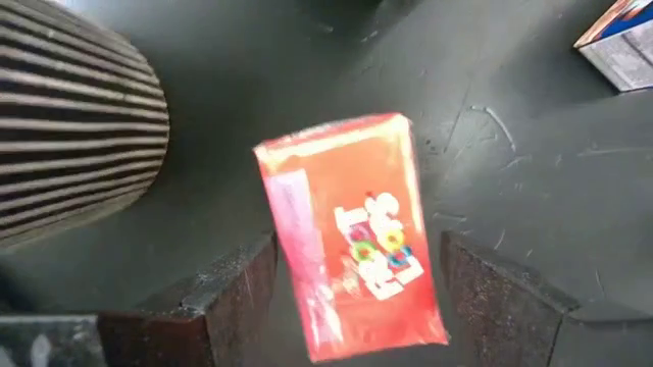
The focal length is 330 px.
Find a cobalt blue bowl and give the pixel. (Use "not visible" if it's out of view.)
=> not visible
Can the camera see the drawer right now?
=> no
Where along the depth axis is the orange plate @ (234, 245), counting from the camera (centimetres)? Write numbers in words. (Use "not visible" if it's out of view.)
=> not visible
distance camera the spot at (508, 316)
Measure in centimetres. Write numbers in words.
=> seven centimetres
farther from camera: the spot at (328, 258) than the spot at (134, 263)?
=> no
